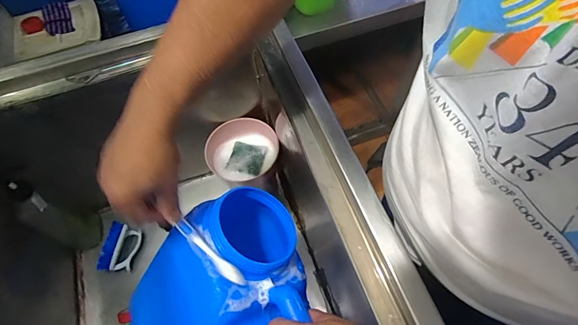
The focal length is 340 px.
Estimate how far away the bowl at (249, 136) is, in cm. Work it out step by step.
Opposite edges: (204, 149), (279, 149)
True size across the view ~ 16.0 cm
Size in pixels = 279 - 204 = 75 px
Distance from the camera = focal length * true size / size in pixels = 340 * 16.0 / 75 = 72.5 cm
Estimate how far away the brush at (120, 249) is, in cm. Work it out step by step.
Opposite edges: (126, 223), (105, 271)
True size across the view ~ 11.9 cm
Size in pixels = sqrt((126 - 105)**2 + (271 - 223)**2) = 52 px
Distance from the camera = focal length * true size / size in pixels = 340 * 11.9 / 52 = 77.8 cm
